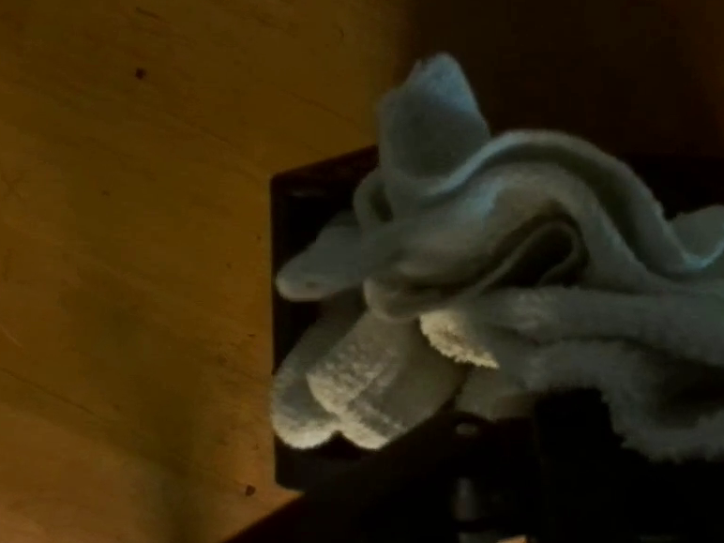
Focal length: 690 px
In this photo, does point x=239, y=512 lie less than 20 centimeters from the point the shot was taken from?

No

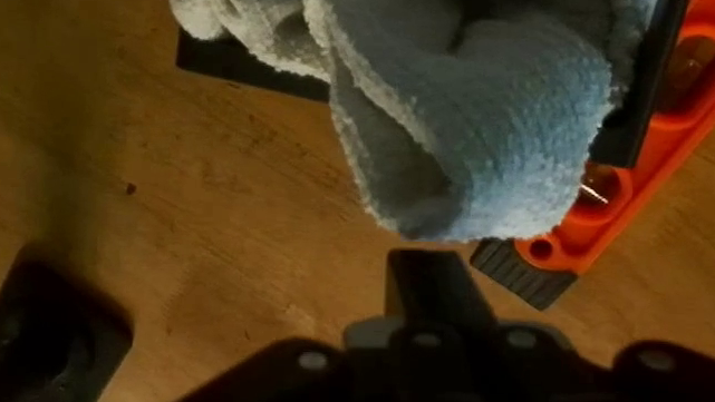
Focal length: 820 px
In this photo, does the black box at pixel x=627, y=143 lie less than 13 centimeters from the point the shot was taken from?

No

